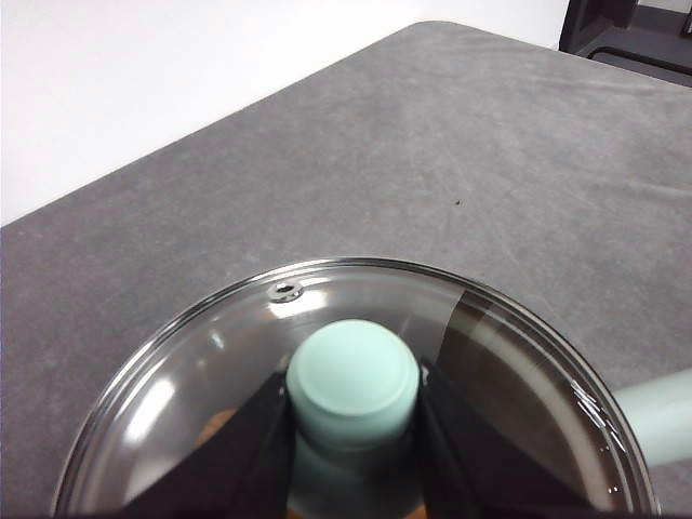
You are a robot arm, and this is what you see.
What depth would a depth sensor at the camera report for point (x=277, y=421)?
9.2 centimeters.

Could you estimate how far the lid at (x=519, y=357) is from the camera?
17.6 centimeters.

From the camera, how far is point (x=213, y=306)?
17.8 centimeters.

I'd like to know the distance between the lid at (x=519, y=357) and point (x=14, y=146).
44.0 centimeters.

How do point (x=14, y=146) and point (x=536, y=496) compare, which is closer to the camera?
Point (x=536, y=496).

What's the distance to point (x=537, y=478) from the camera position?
7.3 centimeters.

